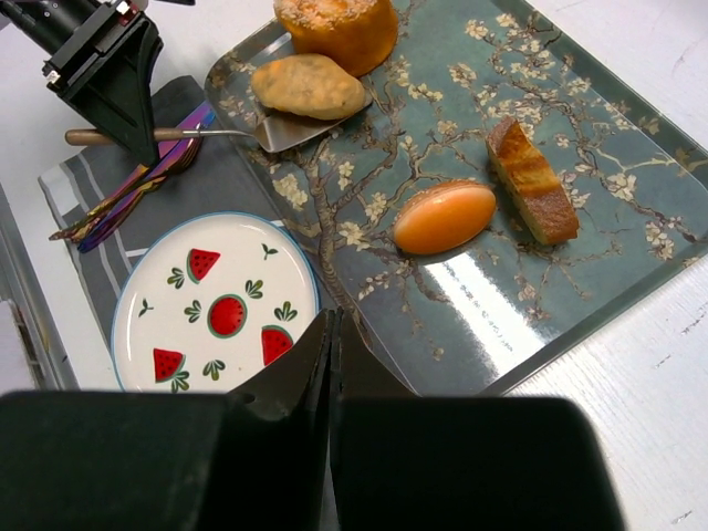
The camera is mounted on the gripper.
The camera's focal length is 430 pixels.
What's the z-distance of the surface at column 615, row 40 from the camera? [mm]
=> 393
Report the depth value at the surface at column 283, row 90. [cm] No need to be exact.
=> 40
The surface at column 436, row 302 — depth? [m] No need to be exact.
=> 0.36
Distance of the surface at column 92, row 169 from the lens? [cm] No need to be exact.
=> 49
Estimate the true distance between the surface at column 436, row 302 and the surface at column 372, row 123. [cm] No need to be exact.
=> 19
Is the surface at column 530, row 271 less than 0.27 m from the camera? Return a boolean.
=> False
